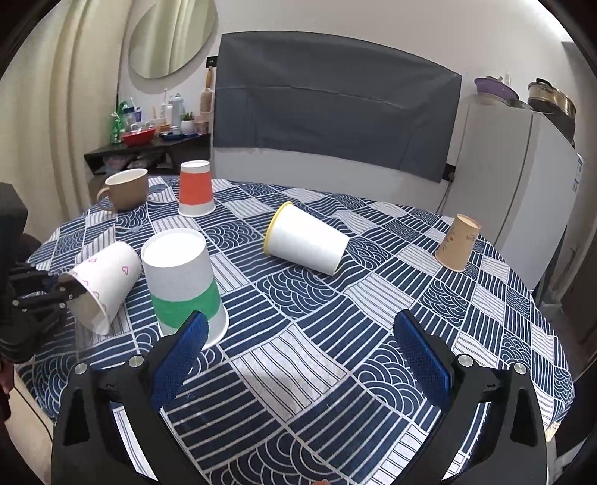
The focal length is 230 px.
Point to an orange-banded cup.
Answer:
(195, 188)

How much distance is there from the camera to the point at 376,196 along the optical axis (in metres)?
1.047

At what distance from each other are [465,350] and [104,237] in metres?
0.530

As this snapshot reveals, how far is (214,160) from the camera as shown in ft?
3.385

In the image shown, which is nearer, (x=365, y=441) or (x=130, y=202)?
(x=365, y=441)

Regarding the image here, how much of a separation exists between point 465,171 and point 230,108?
114.4 centimetres

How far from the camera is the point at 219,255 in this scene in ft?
0.974

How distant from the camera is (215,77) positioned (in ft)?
2.650

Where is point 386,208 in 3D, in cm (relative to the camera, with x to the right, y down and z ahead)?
(21.9, -9.8, 52.9)

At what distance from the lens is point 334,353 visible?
0.633ft

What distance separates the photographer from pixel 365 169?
0.985 metres

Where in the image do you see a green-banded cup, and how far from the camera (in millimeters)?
(183, 280), 144 millimeters

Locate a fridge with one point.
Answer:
(515, 179)

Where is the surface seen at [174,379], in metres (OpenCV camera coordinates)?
(-0.049, 0.052, 0.071)

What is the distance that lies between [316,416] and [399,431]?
0.234ft

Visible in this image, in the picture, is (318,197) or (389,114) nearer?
(318,197)

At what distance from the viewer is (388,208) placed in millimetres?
530

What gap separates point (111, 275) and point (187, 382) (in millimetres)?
128

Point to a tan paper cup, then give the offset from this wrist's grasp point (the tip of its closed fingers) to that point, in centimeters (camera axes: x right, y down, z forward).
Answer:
[457,243], offset (26.8, -4.5, 19.0)

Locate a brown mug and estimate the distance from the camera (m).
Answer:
(125, 188), 0.336 m

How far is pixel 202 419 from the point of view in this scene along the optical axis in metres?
0.124

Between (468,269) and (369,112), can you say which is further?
(369,112)
